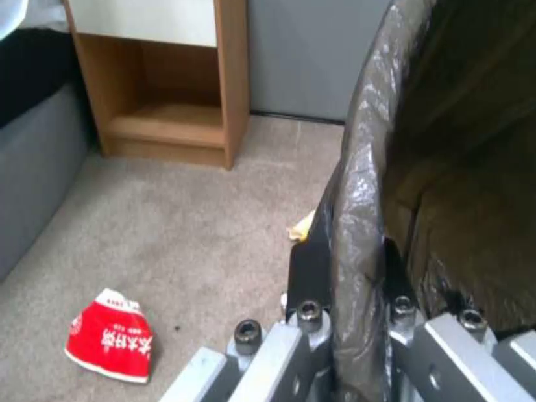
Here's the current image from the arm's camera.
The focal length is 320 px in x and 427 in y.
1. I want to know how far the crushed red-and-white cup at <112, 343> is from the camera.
55.3 cm.
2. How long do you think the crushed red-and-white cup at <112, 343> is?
15.2 cm.
